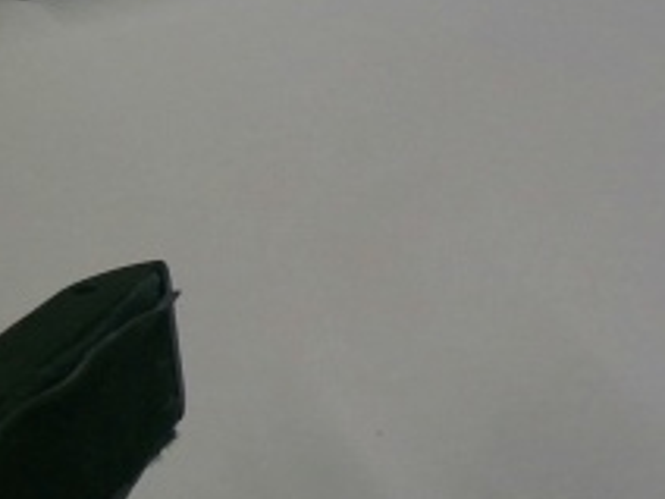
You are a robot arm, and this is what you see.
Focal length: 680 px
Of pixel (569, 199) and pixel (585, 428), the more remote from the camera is pixel (569, 199).
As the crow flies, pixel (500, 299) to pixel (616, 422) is 4.8 cm.
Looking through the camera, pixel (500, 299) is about 18.8 cm away.
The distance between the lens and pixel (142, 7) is 37.5 cm.
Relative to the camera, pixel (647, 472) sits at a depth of 14.3 cm.
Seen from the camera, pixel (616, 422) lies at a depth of 15.3 cm.
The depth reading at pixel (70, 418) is 7.0 cm.
